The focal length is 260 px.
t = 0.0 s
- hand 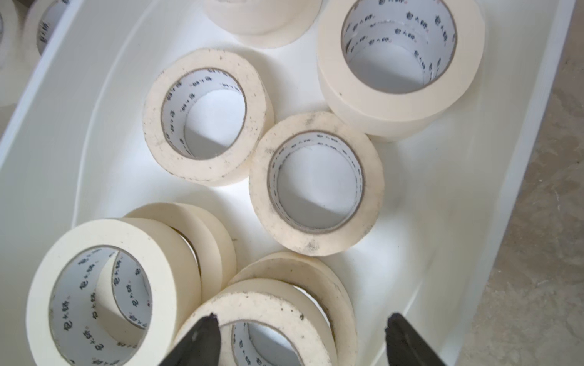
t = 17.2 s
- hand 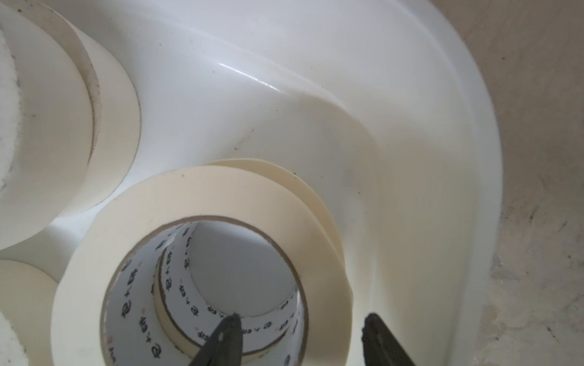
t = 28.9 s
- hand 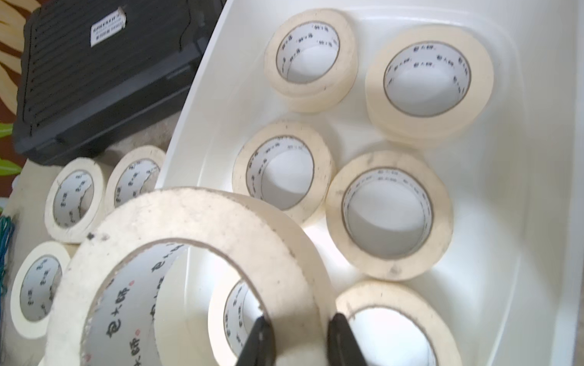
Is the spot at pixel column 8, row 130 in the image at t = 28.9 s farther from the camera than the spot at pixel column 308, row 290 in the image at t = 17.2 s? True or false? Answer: true
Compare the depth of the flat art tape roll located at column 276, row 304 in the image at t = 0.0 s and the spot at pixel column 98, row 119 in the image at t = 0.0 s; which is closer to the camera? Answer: the flat art tape roll located at column 276, row 304 in the image at t = 0.0 s
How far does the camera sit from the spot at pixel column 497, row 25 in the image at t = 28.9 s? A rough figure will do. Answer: 263 millimeters
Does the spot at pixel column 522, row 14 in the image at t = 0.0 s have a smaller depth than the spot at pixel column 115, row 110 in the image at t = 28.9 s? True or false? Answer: true
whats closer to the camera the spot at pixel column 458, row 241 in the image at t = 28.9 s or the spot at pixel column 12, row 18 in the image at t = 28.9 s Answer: the spot at pixel column 458, row 241 in the image at t = 28.9 s
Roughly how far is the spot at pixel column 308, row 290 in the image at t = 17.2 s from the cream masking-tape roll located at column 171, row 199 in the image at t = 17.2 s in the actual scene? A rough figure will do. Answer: 63 millimeters
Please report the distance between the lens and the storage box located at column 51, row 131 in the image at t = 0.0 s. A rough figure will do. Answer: 214 millimeters
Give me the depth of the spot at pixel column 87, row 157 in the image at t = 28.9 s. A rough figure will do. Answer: 437 millimeters
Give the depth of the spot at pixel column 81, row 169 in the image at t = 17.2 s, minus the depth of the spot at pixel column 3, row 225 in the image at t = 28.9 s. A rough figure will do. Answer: -320 millimeters
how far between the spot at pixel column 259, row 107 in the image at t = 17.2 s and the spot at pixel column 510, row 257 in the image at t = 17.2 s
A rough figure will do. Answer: 203 millimeters
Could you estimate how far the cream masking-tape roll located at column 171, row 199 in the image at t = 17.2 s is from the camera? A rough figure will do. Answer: 102 millimeters
